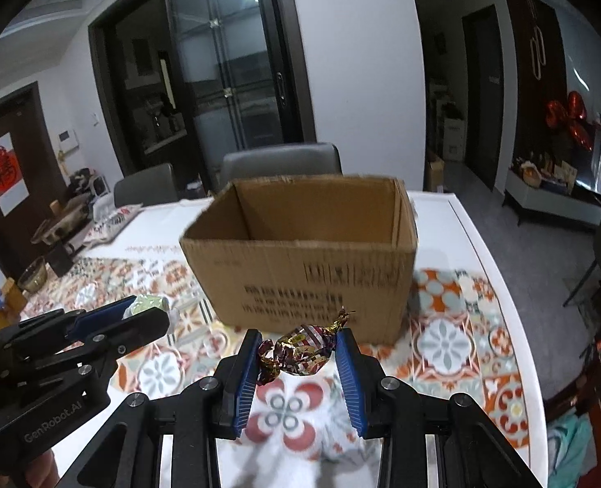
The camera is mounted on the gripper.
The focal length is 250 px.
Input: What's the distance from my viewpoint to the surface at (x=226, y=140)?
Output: 150 cm
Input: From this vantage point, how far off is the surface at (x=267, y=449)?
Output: 19 cm
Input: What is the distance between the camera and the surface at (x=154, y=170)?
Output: 85 cm
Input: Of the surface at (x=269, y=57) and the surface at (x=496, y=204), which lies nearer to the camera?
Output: the surface at (x=269, y=57)
